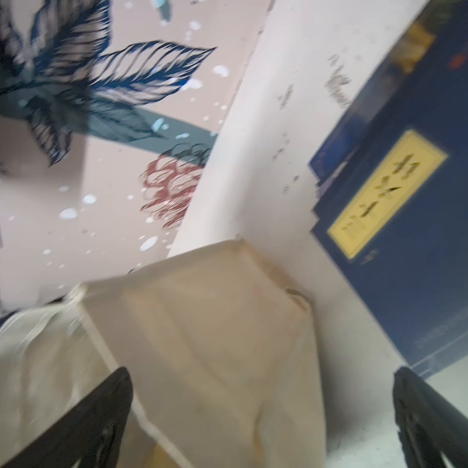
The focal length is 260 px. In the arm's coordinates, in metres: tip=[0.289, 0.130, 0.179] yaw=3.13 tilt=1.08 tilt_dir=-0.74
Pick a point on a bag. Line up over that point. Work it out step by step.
Bag: at (214, 323)
Spot straight below the gripper: (425, 337)
Gap right in the image ≈ -0.116 m
Gap up in the image ≈ 0.002 m
Image right, in the arm's axes = (cos(yaw), sin(yaw)) = (cos(3.13), sin(3.13)) = (-1.000, 0.012)
Image up, in the arm's axes = (-sin(yaw), cos(yaw)) = (-0.012, -1.000)
Move = gap right × image right + gap up × image up = -0.116 × (-1.000, 0.012) + 0.002 × (-0.012, -1.000) = (0.116, -0.003) m
Target = tip + move = (0.289, 0.130) + (0.116, -0.003) = (0.405, 0.127) m
Distance to move = √(0.116² + (-0.003)²) = 0.116 m
Lined up to begin with (within 0.02 m)? 0.116 ≥ 0.02, so no
